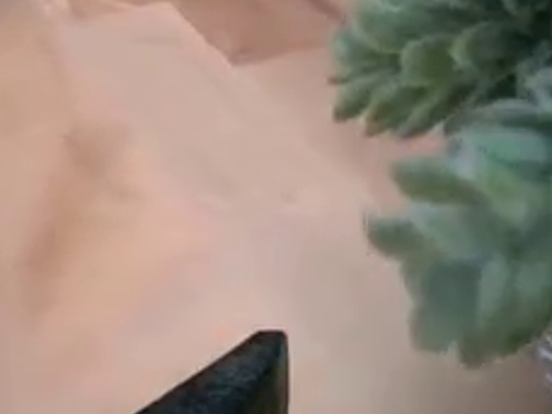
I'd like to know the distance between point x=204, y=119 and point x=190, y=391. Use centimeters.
Roughly 16.1 cm in a straight line.

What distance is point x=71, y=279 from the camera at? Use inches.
Around 7.3 in.

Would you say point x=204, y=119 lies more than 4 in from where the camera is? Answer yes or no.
Yes.

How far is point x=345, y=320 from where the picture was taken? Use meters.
Around 0.167 m.

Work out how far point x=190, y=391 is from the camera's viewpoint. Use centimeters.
Roughly 8.5 cm from the viewpoint.

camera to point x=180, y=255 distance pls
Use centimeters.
18.9 cm, roughly.

